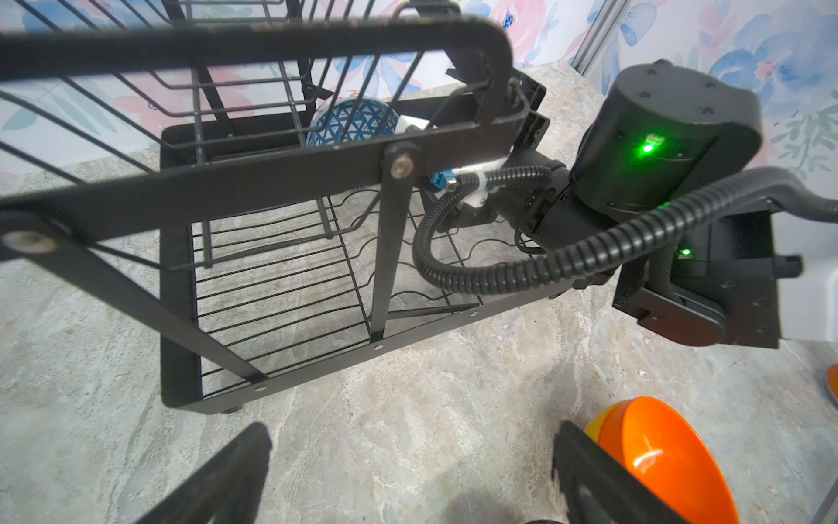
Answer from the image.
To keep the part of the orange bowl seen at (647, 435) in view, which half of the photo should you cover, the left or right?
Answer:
Left.
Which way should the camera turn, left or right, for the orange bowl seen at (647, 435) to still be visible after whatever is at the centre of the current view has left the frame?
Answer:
Right.
